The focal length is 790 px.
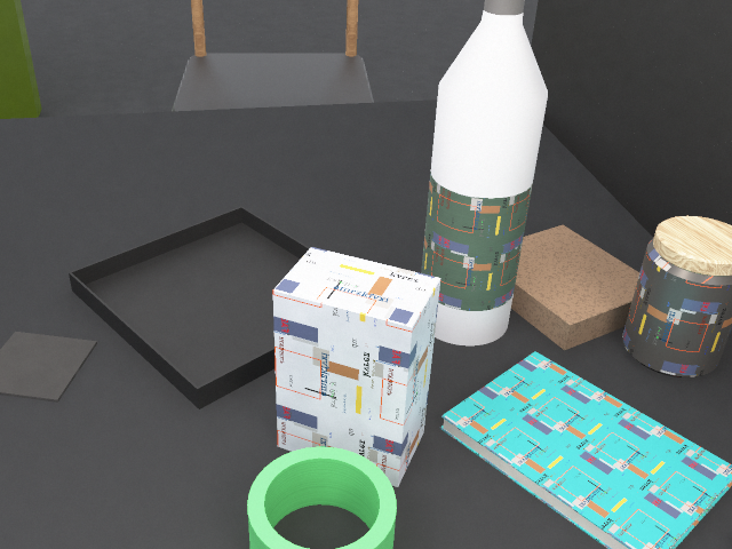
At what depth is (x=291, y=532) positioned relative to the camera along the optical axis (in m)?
0.553

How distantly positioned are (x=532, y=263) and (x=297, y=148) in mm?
424

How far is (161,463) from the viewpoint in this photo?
600mm

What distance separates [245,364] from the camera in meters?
0.668

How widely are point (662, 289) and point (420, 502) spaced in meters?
0.277

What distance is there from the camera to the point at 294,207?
0.950 meters

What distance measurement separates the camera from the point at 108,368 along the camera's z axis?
0.689 m

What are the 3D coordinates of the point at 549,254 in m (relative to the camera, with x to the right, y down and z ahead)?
(0.189, -0.021, 0.822)

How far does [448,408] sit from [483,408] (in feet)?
0.104

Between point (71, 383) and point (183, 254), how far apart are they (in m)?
0.218

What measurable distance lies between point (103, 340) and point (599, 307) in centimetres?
46.4

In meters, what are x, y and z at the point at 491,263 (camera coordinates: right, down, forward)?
(0.109, -0.009, 0.690)

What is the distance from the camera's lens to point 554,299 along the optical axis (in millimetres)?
754

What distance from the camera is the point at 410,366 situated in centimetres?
53.0

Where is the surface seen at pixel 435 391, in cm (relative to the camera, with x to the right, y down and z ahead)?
(6.0, 10.1, 68.3)

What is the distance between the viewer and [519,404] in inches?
25.76

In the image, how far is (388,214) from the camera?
0.944 meters

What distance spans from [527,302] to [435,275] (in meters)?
0.109
